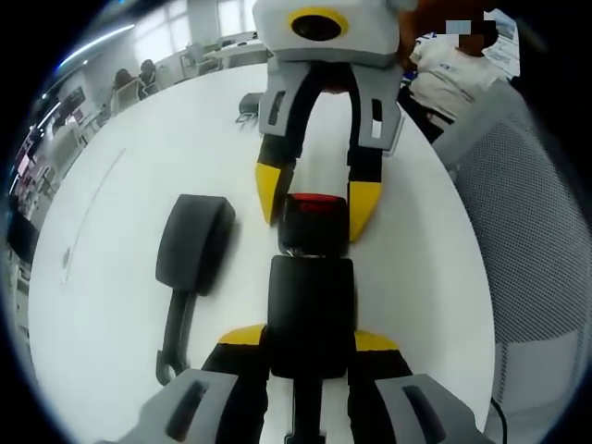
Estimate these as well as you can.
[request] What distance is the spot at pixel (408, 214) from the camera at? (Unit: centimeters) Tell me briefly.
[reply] The camera is 17.1 centimeters from the spot at pixel (408, 214).
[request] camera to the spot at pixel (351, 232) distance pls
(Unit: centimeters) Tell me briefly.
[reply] Looks like 14.2 centimeters.
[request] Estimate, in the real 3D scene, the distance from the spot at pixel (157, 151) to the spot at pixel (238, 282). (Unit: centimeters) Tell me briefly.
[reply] About 25.5 centimeters, straight-line.
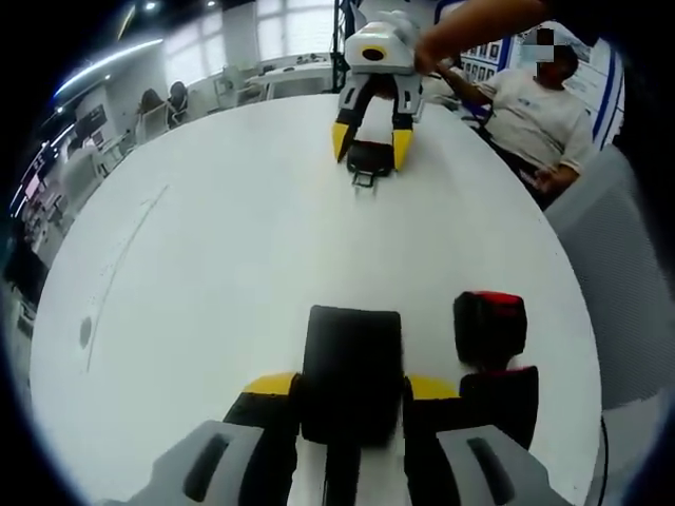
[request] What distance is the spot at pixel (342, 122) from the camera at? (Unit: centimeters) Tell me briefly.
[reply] The camera is 22.8 centimeters from the spot at pixel (342, 122).
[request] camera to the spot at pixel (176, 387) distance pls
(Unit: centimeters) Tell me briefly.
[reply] Looks like 11.1 centimeters.
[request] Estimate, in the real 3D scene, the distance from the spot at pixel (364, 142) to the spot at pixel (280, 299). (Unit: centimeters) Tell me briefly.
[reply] About 19.9 centimeters, straight-line.
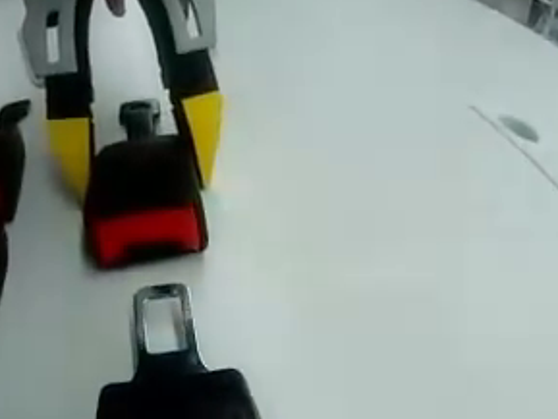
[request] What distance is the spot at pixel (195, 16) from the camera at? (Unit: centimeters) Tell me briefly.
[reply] The camera is 18.2 centimeters from the spot at pixel (195, 16).
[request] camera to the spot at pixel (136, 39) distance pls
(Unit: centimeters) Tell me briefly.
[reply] Looks like 40.7 centimeters.
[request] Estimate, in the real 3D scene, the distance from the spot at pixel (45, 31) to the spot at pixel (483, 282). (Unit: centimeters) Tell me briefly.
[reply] About 24.3 centimeters, straight-line.
